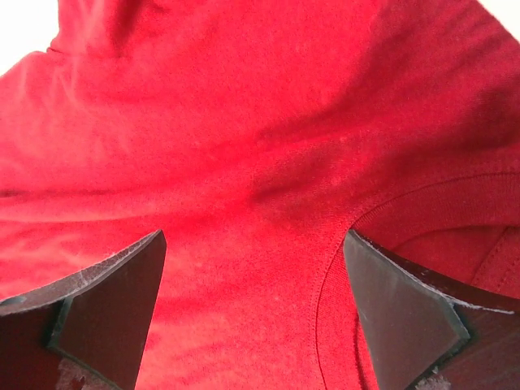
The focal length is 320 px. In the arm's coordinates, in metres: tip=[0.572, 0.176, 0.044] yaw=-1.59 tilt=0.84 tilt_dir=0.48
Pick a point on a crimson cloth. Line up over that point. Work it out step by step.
Crimson cloth: pixel (249, 129)
Spot straight below the gripper: (278, 227)
Error right in the picture ~ -0.016 m
Error up in the picture ~ 0.053 m
Picture right, in the arm's axes = (cos(yaw), sin(yaw)) = (cos(-1.59), sin(-1.59)) = (-0.019, -1.000)
Picture up, in the arm's axes = (-sin(yaw), cos(yaw)) = (1.000, -0.019)
Move = error right * picture right + error up * picture up = -0.016 * (-0.019, -1.000) + 0.053 * (1.000, -0.019) = (0.053, 0.015) m
New position = tip + move = (0.572, 0.176) + (0.053, 0.015) = (0.625, 0.191) m
Distance to move = sqrt(0.053**2 + 0.015**2) = 0.055 m
Lined up before moving (within 0.02 m)? 0.055 >= 0.02, so no
